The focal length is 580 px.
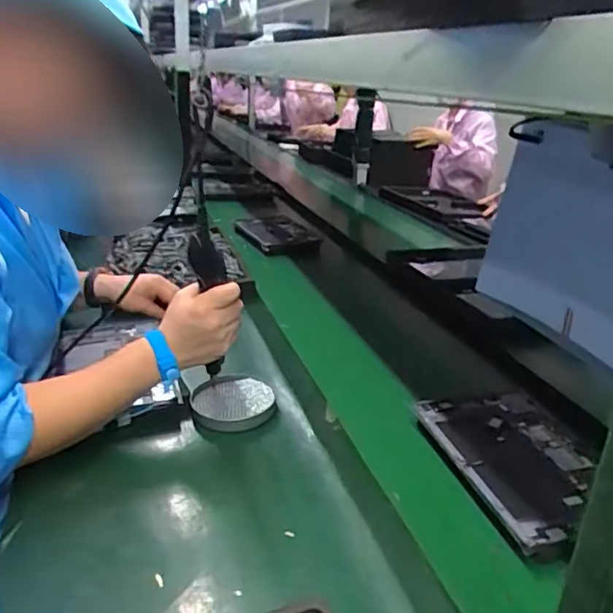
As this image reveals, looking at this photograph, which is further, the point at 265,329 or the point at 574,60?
the point at 265,329

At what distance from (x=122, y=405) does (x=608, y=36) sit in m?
0.627

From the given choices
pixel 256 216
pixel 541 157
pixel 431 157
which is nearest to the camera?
pixel 541 157

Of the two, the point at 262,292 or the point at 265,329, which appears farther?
the point at 262,292

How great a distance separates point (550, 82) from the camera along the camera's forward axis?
0.358 metres

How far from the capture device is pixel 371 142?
7.827ft

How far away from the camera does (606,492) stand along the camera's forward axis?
0.893 ft

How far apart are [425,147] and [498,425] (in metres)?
1.909

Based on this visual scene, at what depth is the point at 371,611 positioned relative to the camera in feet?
1.602

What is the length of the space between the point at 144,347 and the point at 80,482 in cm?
16.7

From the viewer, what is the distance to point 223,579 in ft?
1.727

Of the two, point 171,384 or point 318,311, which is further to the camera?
point 318,311

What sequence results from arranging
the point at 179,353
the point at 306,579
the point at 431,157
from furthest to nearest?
the point at 431,157 > the point at 179,353 > the point at 306,579

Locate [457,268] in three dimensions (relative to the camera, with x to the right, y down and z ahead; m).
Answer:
(0.375, -0.095, 1.426)

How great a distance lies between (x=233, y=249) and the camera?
126.2 cm

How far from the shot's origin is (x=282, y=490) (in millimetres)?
632

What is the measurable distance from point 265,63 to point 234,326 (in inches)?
20.28

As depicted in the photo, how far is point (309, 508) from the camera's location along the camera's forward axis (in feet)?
1.964

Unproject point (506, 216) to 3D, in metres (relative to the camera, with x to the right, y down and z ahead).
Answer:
(0.315, -0.142, 0.910)

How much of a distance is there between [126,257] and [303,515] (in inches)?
31.43

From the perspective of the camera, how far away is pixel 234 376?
0.827 meters

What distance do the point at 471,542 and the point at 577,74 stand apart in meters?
0.434

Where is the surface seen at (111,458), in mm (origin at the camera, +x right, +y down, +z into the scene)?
(-235, 183, 694)
